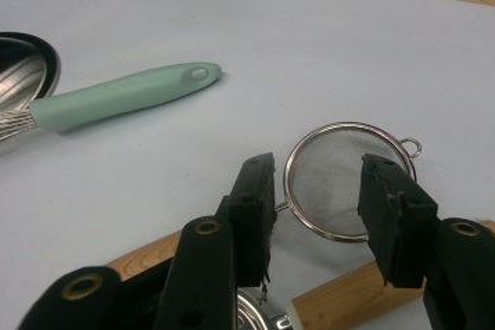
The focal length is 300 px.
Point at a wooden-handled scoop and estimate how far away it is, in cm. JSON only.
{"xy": [348, 301], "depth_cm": 13.7}
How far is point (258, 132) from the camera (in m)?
0.212
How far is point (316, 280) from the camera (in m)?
0.161
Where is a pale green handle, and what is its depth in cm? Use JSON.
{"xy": [149, 88], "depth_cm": 21.5}
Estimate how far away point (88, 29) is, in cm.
27.9
